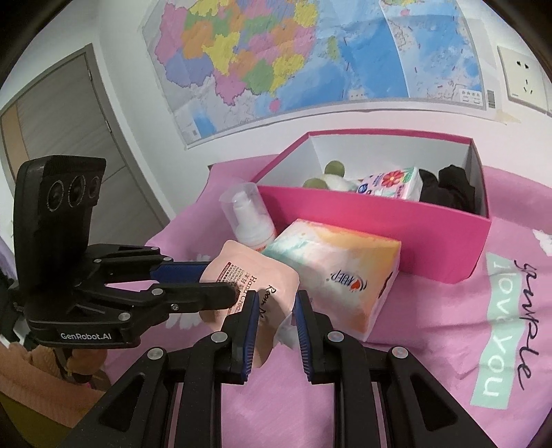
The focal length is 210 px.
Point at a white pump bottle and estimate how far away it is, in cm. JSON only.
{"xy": [248, 217], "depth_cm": 21.4}
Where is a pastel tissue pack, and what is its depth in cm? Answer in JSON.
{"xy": [338, 262], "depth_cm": 17.1}
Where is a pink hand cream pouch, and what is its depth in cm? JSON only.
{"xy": [248, 269], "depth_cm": 13.6}
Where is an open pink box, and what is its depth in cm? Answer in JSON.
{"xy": [380, 210], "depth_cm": 16.6}
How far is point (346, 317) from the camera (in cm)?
14.8
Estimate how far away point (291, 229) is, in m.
0.229
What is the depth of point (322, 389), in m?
0.142
